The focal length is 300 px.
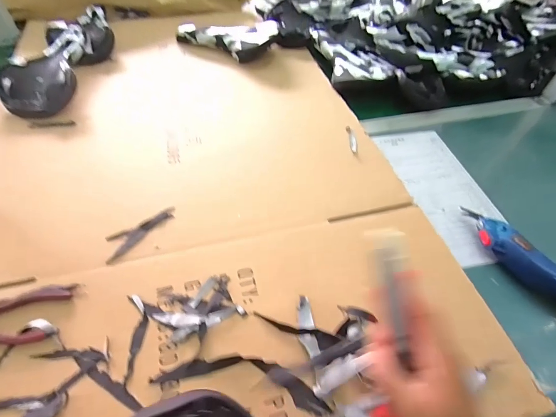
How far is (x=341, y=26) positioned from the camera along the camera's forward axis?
85.9 cm

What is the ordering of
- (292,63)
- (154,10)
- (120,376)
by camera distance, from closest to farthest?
(120,376)
(292,63)
(154,10)

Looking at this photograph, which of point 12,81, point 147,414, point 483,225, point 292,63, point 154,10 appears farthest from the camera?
point 154,10

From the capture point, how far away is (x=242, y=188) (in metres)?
0.489

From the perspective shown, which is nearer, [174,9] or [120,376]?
[120,376]

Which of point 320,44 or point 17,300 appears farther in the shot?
point 320,44

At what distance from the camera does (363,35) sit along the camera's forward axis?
0.833 metres

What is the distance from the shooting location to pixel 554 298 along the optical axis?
40.2 centimetres

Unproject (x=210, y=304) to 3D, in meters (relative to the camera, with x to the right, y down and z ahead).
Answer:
(-0.083, 0.117, 0.371)

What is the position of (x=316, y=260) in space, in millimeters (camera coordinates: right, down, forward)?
(54, 72, 422)

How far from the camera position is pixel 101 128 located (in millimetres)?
571

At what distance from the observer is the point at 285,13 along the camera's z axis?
0.830 m

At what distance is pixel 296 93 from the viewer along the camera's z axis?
0.670 meters

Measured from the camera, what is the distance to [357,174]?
514 millimetres

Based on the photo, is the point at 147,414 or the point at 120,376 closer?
the point at 147,414

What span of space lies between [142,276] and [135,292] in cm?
2.3

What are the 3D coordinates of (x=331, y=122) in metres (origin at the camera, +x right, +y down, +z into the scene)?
(0.107, -0.171, 0.609)

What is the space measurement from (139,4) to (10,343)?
2.918 feet

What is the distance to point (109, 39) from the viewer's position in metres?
0.735

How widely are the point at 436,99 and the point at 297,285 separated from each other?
55.2 cm

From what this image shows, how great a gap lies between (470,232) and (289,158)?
31.8cm

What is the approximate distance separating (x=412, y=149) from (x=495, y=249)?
236 mm

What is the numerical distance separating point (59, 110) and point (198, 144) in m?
0.286
